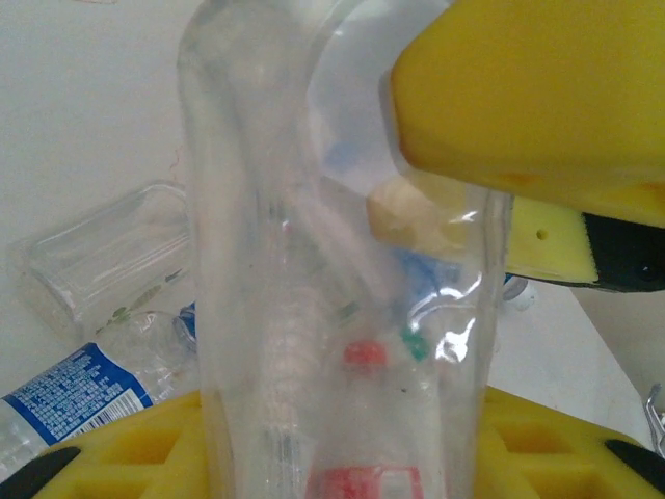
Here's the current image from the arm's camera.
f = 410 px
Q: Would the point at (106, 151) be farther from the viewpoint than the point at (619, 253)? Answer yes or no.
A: Yes
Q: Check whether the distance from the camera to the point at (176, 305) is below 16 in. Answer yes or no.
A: Yes
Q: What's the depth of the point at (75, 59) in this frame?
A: 13.3 in
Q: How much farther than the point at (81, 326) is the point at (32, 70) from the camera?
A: 4.2 in
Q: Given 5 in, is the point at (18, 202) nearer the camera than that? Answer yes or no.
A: No
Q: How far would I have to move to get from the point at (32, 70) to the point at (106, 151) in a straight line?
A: 3.4 in
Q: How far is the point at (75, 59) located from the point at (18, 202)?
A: 5.9 in
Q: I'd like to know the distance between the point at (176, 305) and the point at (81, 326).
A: 2.9 in
